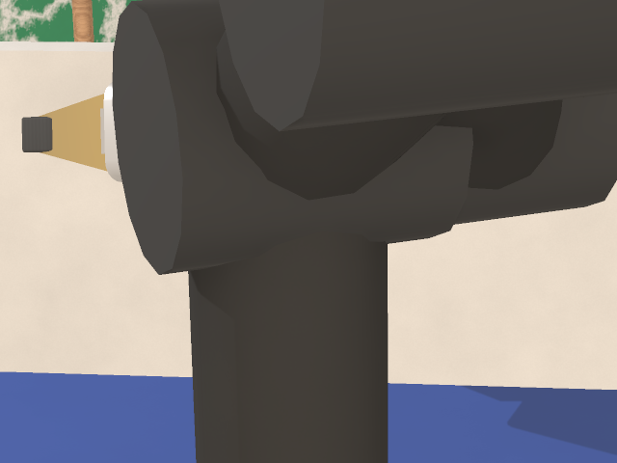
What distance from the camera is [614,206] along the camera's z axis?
0.893 m

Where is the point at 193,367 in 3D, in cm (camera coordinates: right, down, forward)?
(-3.4, 4.0, 52.9)

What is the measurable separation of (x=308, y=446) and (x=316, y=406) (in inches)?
0.49

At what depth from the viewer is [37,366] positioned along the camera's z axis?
0.957 m

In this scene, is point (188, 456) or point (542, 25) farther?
point (188, 456)

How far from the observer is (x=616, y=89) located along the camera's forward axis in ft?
1.308

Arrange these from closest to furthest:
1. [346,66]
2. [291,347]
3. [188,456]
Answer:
[346,66], [291,347], [188,456]

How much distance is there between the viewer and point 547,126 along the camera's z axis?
0.580 m

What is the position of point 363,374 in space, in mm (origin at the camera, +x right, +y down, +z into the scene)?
(16, 41, 513)

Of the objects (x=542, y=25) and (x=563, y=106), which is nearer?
(x=542, y=25)

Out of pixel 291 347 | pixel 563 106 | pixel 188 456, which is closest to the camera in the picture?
pixel 291 347

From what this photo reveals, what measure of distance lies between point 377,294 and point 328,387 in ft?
0.099

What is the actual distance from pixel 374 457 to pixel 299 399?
0.117 feet

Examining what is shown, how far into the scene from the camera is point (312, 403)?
0.507 metres

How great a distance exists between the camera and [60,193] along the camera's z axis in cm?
92.4

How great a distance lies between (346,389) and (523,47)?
0.170 meters

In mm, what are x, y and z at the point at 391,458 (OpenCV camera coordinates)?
(34, 93, 736)

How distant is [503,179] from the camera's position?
25.18 inches

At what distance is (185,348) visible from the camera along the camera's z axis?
0.944 metres

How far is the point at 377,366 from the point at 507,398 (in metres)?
0.281

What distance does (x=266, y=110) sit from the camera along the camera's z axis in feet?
1.271

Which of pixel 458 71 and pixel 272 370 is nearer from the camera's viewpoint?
pixel 458 71

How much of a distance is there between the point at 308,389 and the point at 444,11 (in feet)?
0.582
